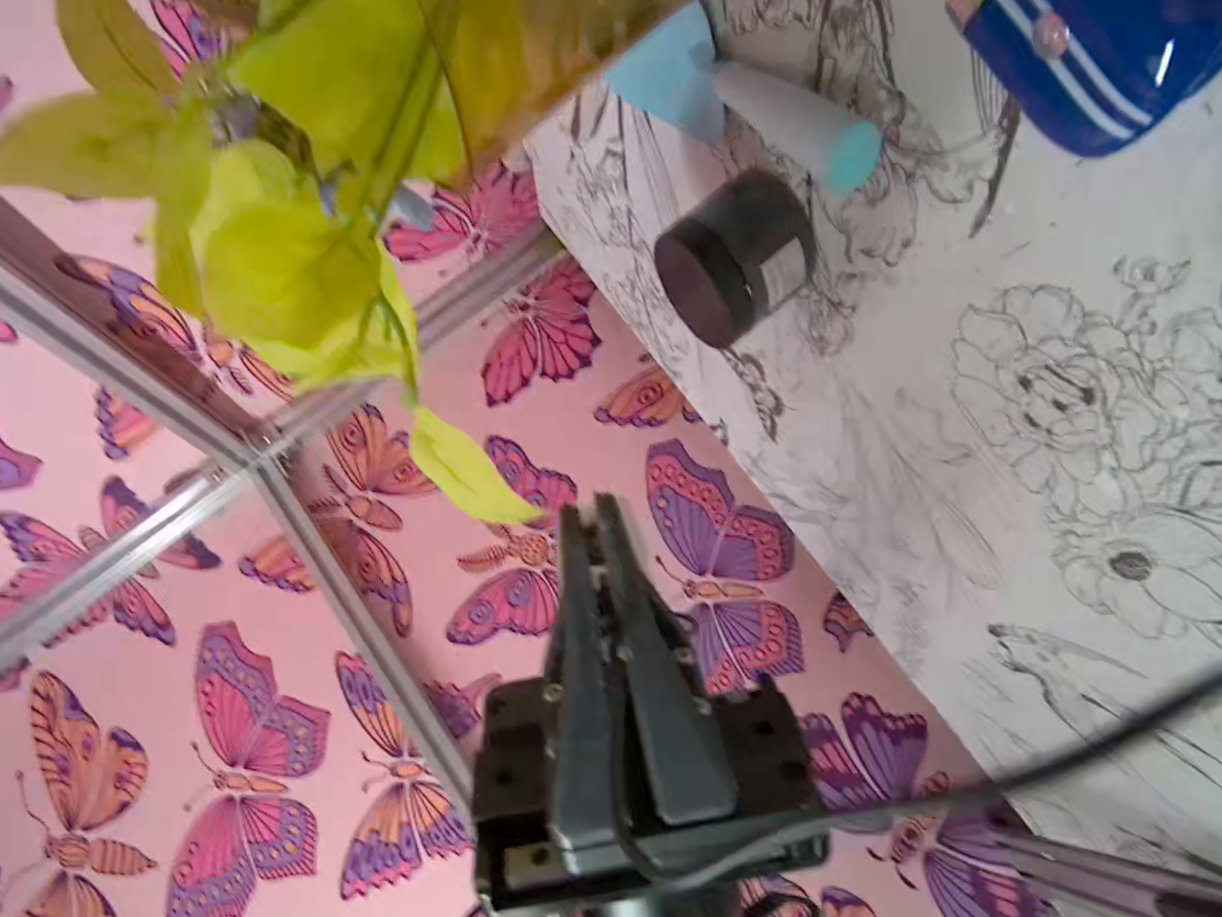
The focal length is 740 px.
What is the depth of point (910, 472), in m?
0.453
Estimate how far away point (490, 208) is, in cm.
77.1
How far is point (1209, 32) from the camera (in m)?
0.177
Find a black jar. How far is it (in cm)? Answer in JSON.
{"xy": [736, 253], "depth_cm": 38.3}
